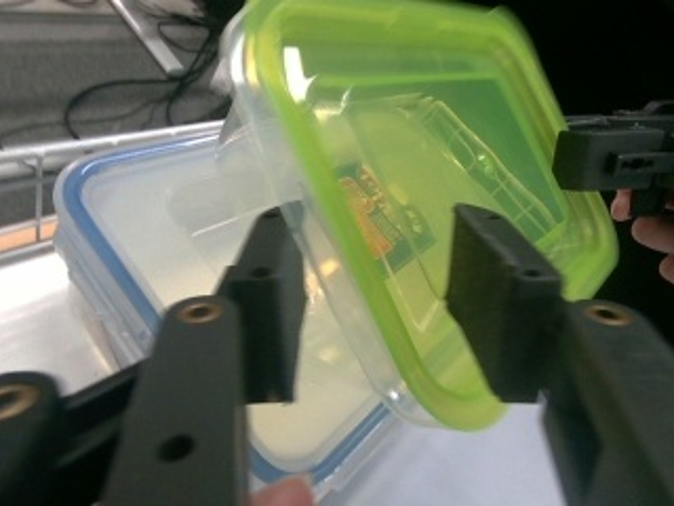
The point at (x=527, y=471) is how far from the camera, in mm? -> Roughly 497mm.
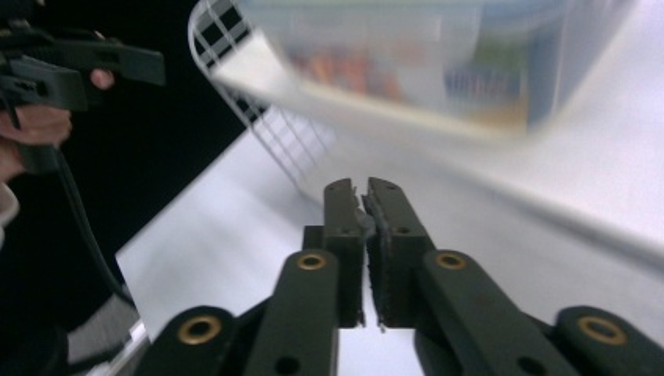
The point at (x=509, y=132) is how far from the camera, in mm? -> Roughly 150mm.
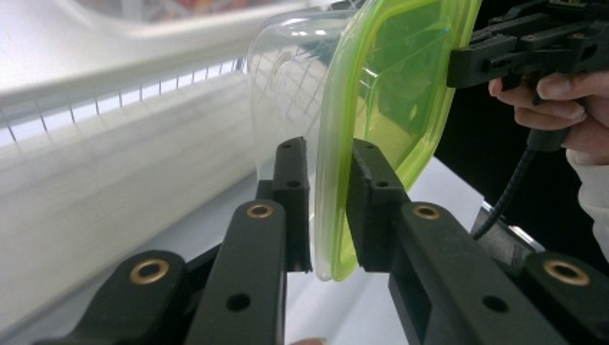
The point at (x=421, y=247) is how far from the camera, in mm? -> Roughly 65mm.
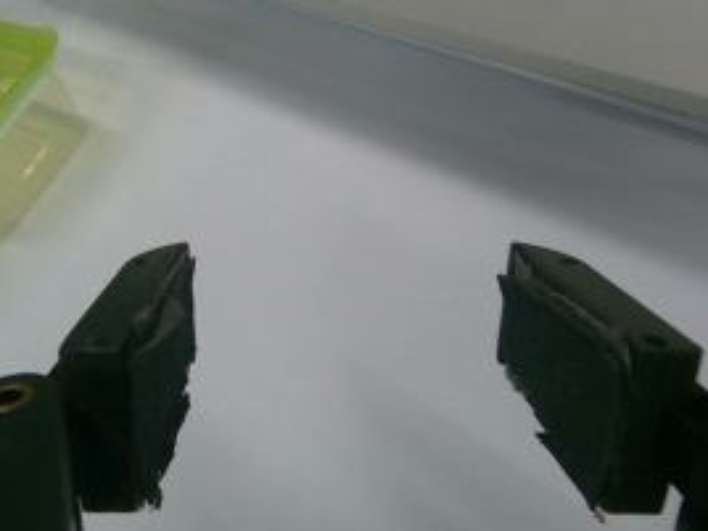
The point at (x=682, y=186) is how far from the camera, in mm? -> Roughly 190mm.
